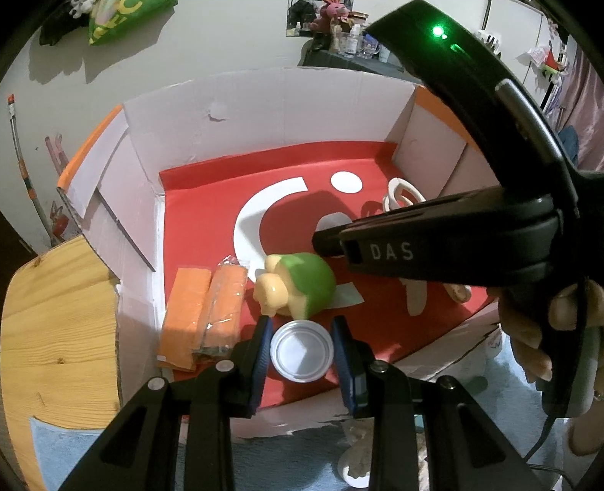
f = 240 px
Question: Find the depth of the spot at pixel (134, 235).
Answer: 134 mm

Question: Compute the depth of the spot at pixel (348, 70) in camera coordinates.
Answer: 163 mm

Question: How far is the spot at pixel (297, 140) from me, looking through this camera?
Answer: 210 mm

